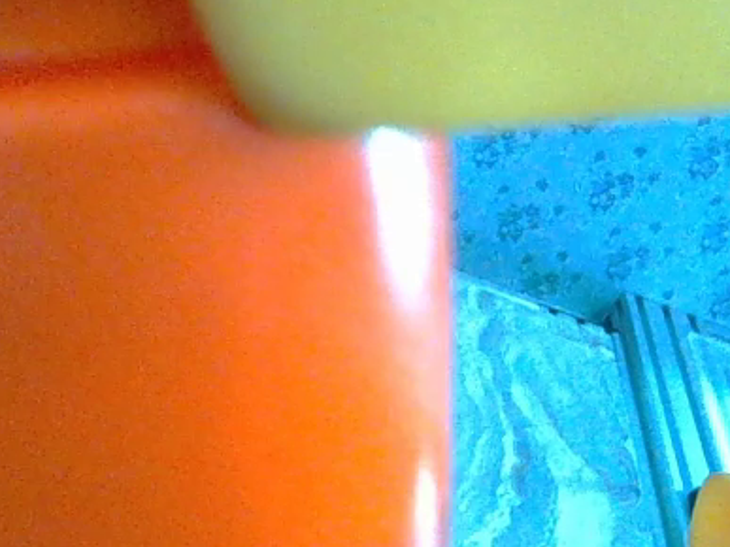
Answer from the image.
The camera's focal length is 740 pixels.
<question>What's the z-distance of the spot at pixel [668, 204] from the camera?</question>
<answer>0.686 m</answer>
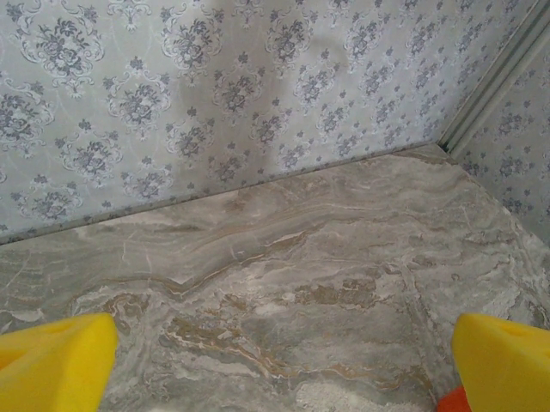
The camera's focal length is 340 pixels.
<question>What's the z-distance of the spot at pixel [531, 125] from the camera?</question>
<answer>0.637 m</answer>
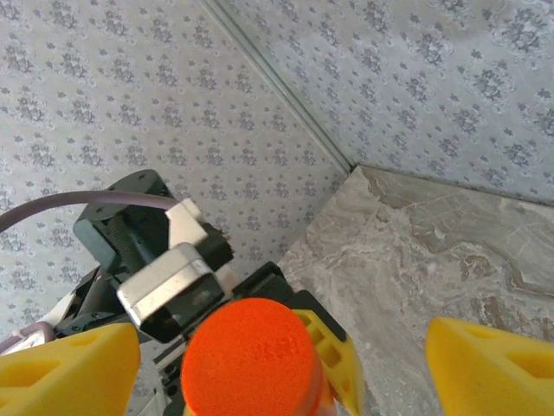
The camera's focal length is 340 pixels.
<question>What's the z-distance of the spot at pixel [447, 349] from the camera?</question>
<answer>0.083 m</answer>
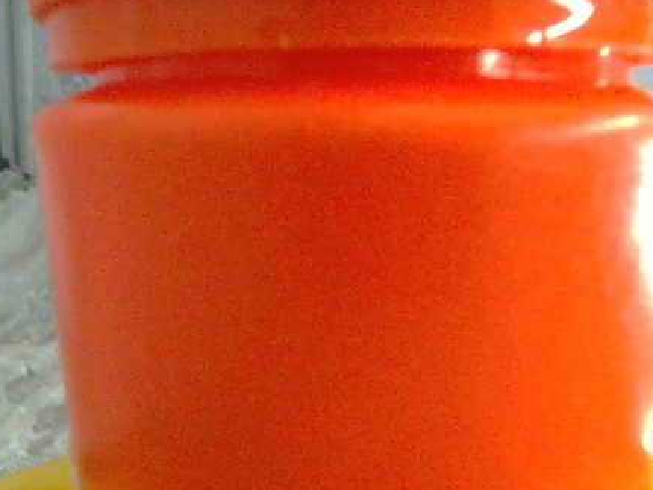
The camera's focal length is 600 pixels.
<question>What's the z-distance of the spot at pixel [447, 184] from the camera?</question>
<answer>0.043 m</answer>
